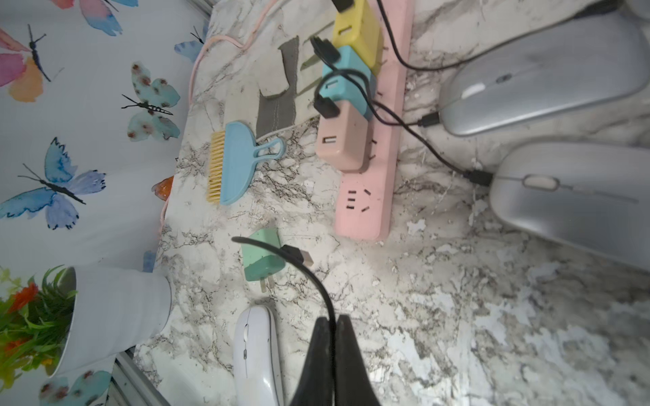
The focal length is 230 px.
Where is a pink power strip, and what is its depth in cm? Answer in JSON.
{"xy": [364, 202], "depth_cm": 19.2}
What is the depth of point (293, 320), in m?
0.242
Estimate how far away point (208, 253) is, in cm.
34.8
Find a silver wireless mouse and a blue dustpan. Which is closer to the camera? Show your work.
Silver wireless mouse: at (569, 192), depth: about 14.6 cm
Blue dustpan: at (242, 150), depth: about 33.2 cm
Compare the depths: 14.6 < 33.2
Answer: silver wireless mouse
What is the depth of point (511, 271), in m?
0.155
